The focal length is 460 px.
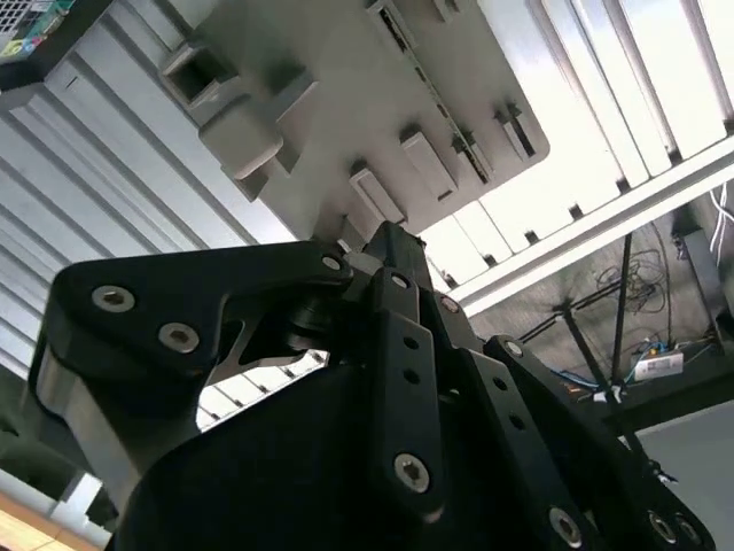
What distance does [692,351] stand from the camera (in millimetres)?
1469

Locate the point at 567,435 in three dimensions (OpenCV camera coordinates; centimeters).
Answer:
(4.6, 3.7, 10.2)

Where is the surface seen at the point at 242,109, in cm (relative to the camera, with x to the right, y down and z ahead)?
(-5.4, -7.2, 20.0)

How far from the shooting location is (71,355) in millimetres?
70

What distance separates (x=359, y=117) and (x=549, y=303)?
1228mm

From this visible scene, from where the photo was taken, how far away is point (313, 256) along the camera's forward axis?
0.11 meters

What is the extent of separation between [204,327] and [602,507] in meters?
0.08

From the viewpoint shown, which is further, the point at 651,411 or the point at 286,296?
the point at 651,411

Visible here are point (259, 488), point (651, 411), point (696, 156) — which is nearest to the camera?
point (259, 488)

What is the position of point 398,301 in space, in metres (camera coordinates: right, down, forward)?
(0.008, 0.007, 0.114)

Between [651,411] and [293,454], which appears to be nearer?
[293,454]

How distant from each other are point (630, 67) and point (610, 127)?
42 mm

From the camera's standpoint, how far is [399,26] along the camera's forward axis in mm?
280

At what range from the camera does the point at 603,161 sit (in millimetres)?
349

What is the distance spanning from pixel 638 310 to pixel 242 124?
4.915 ft

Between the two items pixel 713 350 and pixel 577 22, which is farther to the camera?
pixel 713 350

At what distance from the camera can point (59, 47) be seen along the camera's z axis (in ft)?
1.00

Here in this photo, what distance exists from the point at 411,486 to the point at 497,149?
31.5cm

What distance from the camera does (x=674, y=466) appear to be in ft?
5.08

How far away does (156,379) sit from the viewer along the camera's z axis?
0.227 ft

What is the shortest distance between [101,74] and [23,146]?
9.8 centimetres

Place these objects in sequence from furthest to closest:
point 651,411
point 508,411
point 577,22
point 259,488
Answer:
point 651,411 > point 577,22 > point 508,411 > point 259,488

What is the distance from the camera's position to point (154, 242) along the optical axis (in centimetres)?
40.5
